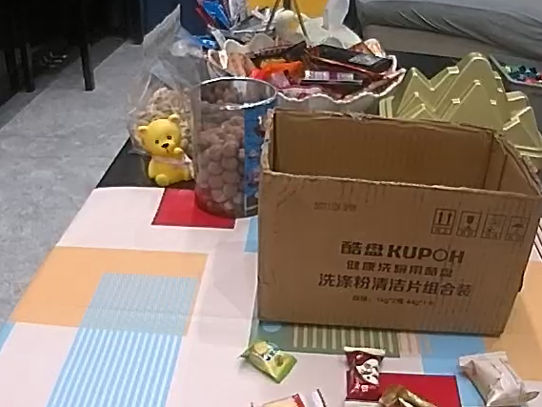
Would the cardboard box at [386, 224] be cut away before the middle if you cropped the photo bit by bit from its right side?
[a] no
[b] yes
[b] yes

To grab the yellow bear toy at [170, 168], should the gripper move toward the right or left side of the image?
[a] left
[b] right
[a] left

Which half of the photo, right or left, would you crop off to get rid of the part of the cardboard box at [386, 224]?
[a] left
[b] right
[b] right

